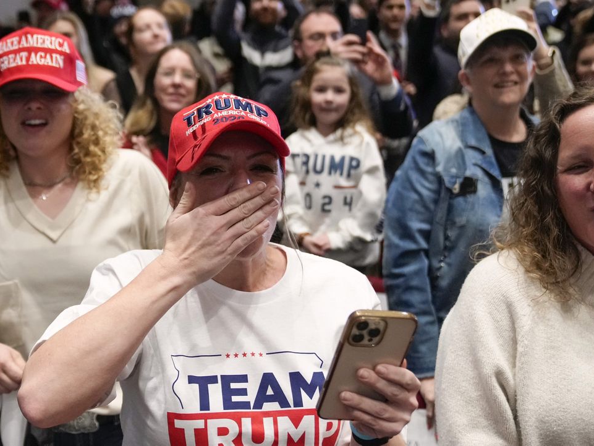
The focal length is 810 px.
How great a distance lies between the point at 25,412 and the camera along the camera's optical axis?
147cm

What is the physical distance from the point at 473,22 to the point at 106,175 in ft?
4.61

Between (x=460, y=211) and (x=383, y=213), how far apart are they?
126 cm

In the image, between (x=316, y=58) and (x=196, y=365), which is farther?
(x=316, y=58)

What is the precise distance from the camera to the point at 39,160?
2.59 meters

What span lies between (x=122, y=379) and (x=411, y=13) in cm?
481

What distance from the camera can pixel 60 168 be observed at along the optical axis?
261 cm

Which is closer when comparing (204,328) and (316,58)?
(204,328)

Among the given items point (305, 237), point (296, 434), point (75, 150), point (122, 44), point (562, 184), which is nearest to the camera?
point (296, 434)

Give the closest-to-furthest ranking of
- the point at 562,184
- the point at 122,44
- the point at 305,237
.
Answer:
1. the point at 562,184
2. the point at 305,237
3. the point at 122,44

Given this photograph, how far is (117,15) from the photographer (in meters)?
6.87

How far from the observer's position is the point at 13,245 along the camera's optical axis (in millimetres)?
2459

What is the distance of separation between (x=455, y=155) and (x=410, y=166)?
0.16 meters

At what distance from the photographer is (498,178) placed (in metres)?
2.81

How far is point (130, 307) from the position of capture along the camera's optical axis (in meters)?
1.49

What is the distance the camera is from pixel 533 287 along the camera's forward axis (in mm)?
1876

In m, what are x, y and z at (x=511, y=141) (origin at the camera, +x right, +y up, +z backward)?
(0.77, 0.29, -2.92)

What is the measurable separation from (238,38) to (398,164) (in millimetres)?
1470

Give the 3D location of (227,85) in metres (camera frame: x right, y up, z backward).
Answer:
(-0.46, 0.90, -5.37)

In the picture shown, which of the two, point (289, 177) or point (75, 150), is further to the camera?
point (289, 177)

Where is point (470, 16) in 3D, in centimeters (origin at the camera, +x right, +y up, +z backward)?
(100, 120, -472)

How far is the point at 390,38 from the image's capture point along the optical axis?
5.38 metres

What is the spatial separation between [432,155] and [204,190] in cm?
134
